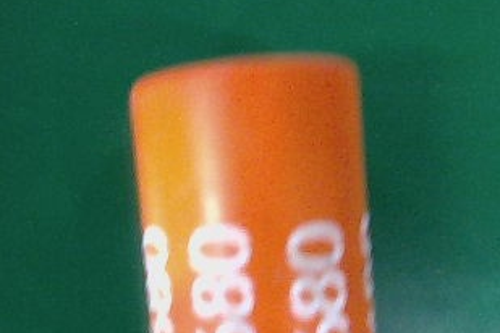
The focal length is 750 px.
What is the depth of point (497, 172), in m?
0.17
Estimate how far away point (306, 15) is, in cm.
16.7
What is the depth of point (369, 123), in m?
0.17
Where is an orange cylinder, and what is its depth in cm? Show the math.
Pixel: (248, 141)
Edges: (147, 277), (370, 262)
Apparent size = √((370 - 147)² + (277 - 262)²) = 224 px
Real size ≈ 4.5 cm
Depth = focal length · real size / apparent size = 750 · 4.5 / 224 = 15.1 cm
